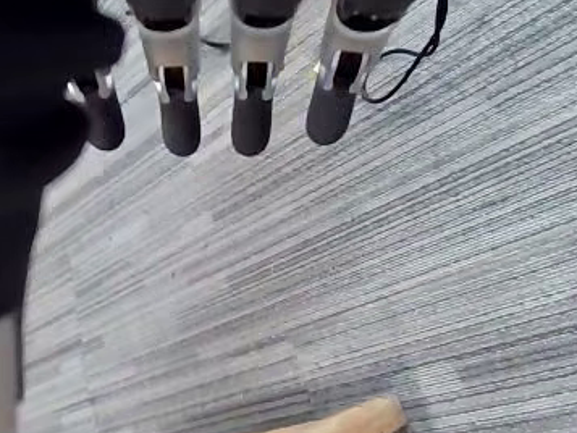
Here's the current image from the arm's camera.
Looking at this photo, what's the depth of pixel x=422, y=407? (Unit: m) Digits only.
0.567
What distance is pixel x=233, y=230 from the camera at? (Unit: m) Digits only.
0.737
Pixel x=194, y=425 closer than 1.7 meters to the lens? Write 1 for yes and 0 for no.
1
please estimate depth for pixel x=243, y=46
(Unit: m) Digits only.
0.151
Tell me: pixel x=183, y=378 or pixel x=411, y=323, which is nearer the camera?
pixel x=411, y=323
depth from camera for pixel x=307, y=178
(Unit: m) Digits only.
0.685
